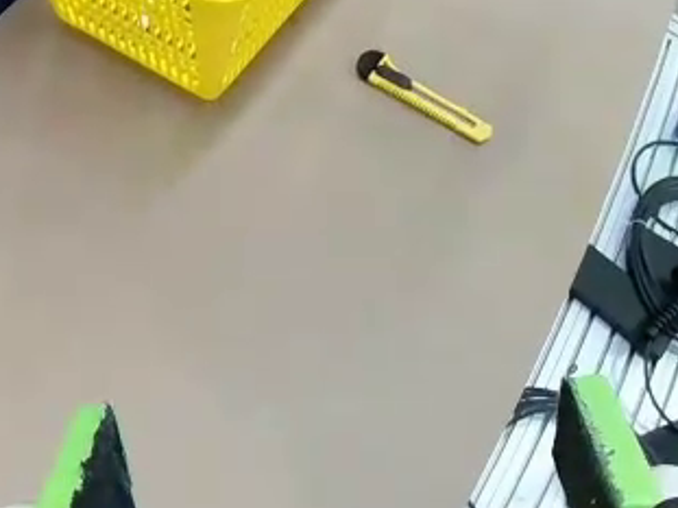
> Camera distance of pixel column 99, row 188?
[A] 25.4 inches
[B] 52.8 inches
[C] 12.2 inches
A
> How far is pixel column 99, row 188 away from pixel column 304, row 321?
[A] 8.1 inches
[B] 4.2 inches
A
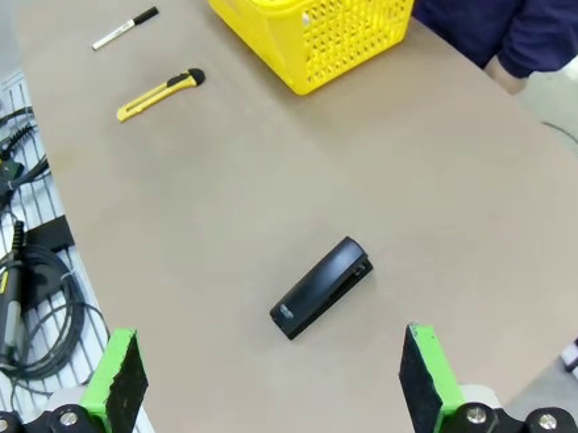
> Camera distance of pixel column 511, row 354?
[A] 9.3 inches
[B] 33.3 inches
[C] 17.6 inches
C
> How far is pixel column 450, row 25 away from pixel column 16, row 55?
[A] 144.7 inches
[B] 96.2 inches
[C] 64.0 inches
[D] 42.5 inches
B
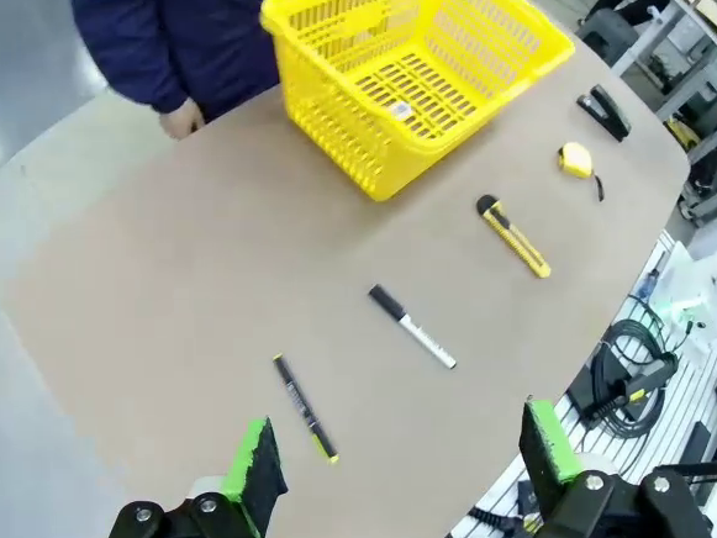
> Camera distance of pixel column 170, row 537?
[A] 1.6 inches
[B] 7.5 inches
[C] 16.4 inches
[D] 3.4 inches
D
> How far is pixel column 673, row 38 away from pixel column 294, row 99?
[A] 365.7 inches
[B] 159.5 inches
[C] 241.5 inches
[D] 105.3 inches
B
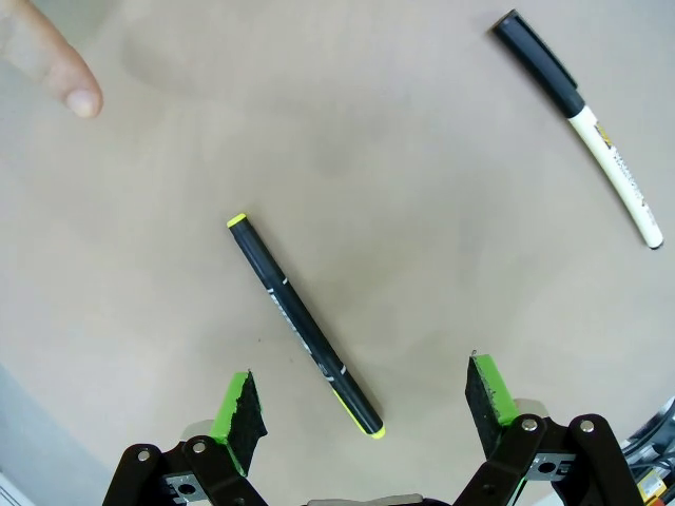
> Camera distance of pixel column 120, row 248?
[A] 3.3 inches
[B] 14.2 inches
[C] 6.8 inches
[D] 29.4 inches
C
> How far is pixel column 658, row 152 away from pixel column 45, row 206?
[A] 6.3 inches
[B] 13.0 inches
B
